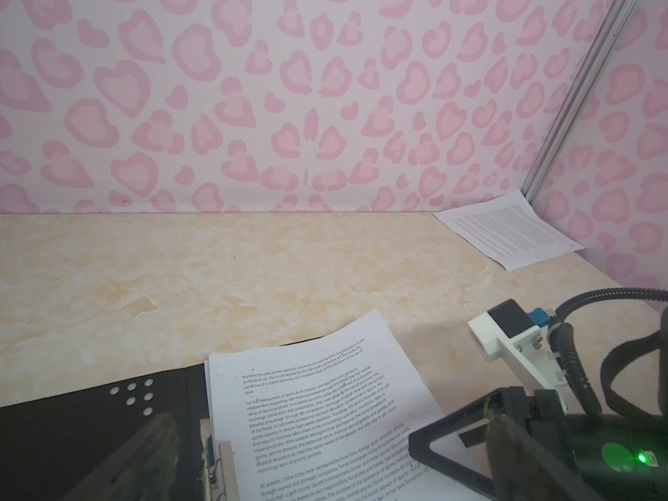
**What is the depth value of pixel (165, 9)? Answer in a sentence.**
Looking through the camera, pixel (165, 9) is about 45.7 centimetres away.

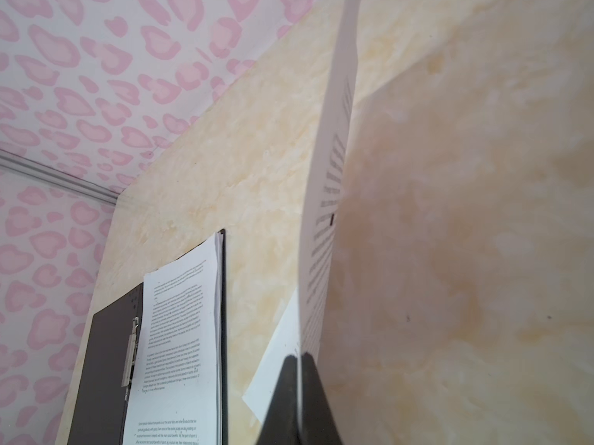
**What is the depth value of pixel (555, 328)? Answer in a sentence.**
Looking through the camera, pixel (555, 328) is about 14.5 centimetres away.

